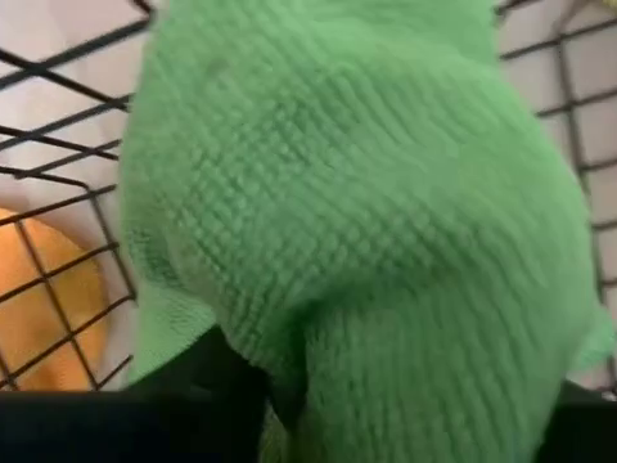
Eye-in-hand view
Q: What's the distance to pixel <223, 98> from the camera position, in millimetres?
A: Approx. 69mm.
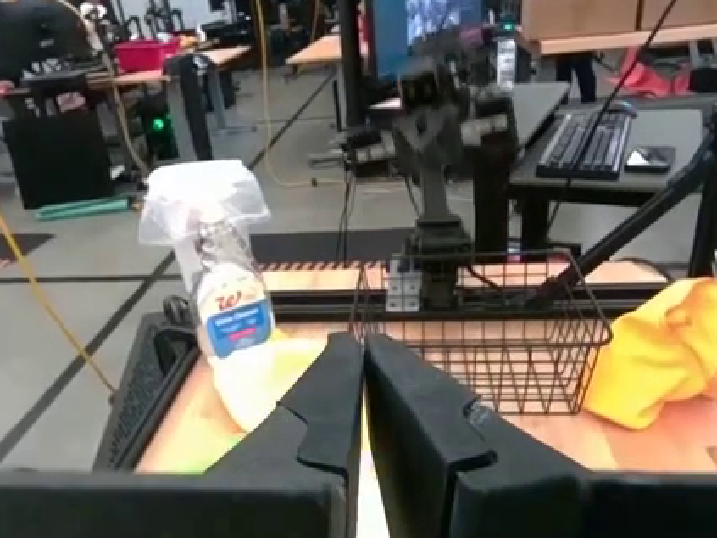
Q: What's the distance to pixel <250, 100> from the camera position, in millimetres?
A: Approx. 6114mm.
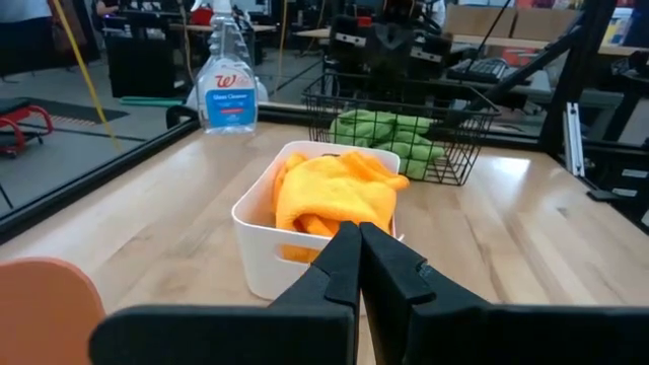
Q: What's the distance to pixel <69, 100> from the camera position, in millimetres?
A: Approx. 3814mm.
